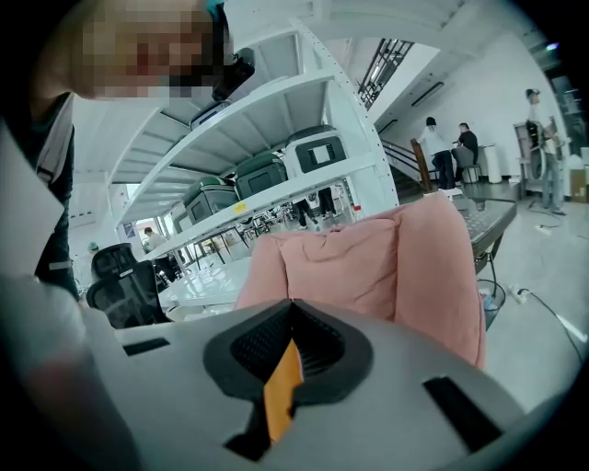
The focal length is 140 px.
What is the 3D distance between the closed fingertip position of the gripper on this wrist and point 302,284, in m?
0.346

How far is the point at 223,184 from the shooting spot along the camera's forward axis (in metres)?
0.722

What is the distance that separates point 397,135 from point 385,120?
59.2cm

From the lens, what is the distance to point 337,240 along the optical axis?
0.362 meters

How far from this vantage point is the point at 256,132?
27.51 inches

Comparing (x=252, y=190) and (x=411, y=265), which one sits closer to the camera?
(x=411, y=265)

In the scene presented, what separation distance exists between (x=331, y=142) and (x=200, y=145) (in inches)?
26.59

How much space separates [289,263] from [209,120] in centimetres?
70.7

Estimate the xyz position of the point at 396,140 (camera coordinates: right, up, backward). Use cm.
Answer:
(324.1, 300.9, -338.7)

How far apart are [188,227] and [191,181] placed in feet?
1.298

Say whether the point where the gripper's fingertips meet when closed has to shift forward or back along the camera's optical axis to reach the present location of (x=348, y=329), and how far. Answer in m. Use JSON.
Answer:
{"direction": "back", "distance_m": 0.043}

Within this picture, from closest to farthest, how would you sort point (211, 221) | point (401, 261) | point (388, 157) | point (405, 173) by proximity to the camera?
1. point (401, 261)
2. point (211, 221)
3. point (405, 173)
4. point (388, 157)

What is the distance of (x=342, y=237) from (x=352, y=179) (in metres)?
0.787

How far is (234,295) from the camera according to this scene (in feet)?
2.182

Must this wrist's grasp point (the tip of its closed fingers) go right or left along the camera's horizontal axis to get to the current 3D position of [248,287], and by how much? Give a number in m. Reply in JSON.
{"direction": "left", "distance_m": 0.162}

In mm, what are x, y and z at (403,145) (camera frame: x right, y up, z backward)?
(3282, 2672, -3166)

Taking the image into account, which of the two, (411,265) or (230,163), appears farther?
(230,163)

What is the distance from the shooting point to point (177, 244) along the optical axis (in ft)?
2.034

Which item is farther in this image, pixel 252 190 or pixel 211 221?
pixel 252 190

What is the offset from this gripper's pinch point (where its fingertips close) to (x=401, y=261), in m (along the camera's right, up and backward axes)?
(0.239, -0.008, -0.152)

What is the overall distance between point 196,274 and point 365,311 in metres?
1.603

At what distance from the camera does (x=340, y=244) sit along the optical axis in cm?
35.2

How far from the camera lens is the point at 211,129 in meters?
0.484

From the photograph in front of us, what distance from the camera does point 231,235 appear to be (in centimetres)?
393.1

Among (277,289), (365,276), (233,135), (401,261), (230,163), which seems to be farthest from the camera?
(230,163)

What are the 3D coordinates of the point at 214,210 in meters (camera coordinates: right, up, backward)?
(-0.418, 0.123, -0.661)

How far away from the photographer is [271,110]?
56.8 centimetres
